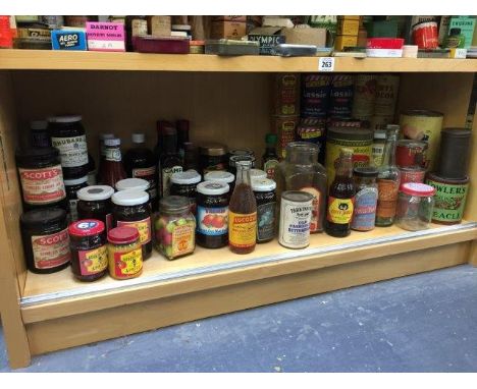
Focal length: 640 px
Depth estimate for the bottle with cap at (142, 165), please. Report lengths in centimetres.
The bottle with cap at (142, 165) lies at roughly 136 centimetres from the camera.
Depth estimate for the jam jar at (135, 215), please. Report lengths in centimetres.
The jam jar at (135, 215) lies at roughly 120 centimetres from the camera.
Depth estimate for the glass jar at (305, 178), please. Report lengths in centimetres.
The glass jar at (305, 178) lies at roughly 138 centimetres from the camera.
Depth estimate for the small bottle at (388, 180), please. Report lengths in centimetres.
The small bottle at (388, 180) lies at roughly 140 centimetres from the camera.
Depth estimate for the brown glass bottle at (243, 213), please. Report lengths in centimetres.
The brown glass bottle at (243, 213) lies at roughly 125 centimetres from the camera.
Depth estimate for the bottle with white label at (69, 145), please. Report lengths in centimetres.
The bottle with white label at (69, 145) lies at roughly 126 centimetres from the camera.
